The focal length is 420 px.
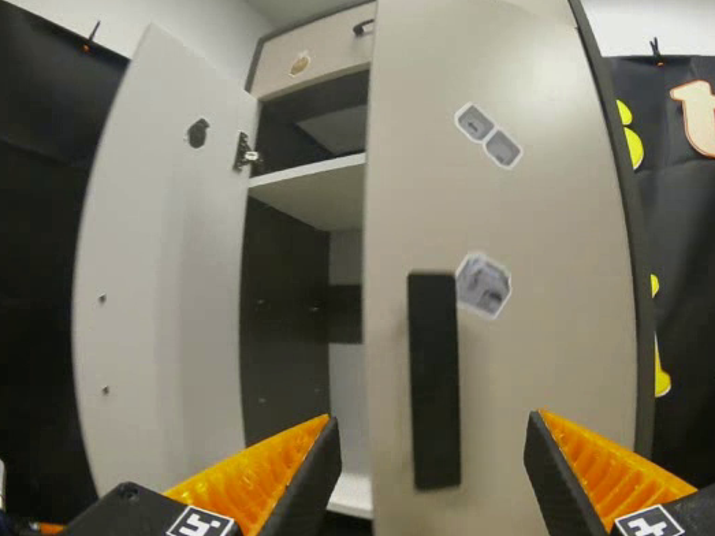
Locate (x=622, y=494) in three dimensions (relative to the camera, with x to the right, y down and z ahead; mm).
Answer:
(66, 68, 74)

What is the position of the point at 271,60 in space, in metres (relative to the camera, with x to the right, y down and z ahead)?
(-0.180, -0.438, 0.670)

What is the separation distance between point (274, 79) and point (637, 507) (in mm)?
767

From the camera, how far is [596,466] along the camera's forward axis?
9.2 centimetres

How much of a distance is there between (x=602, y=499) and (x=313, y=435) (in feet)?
0.321

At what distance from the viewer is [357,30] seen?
0.563 metres

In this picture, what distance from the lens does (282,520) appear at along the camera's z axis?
8.2cm

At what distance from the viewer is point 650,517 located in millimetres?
55

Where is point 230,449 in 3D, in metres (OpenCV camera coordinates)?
(-0.195, 0.289, 0.519)

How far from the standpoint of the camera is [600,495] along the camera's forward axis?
0.077 m

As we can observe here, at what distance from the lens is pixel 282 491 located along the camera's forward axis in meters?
0.097

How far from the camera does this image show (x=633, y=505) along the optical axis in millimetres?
68

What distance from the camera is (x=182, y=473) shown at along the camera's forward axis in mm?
421

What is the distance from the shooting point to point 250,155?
0.609 metres
